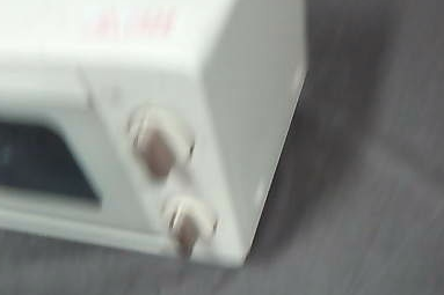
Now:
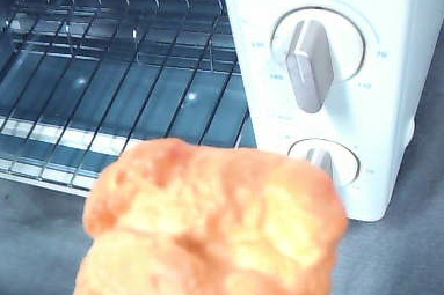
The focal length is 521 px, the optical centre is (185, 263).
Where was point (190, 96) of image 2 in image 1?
hidden
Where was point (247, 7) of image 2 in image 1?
[108, 107]
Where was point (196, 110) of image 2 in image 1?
hidden
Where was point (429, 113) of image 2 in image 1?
[290, 181]
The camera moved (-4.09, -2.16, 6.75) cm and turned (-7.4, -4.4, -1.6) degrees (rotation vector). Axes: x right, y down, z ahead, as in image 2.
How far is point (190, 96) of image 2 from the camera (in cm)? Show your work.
Match in image 1: hidden, so can't triangulate
Depth by eye ≈ 41.5 cm
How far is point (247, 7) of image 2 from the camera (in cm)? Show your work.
Match in image 1: (108, 107)
Lens distortion: small
Corrected for the turn = (108, 107) rotated by (7.4, 4.4, 1.6) degrees = (151, 30)
Shift in x = 151 − 247 = -96 px
Pixels from centre = 151 − 185 = -34 px
Depth = (focal length × move right − pixels from centre × move ahead) ÷ shift = (521 × (-4.09) − (-34) × 6.75) ÷ (-96) = (-2130.89 − (-229.5)) ÷ (-96) = -1901.39 ÷ (-96) = 19.8 cm
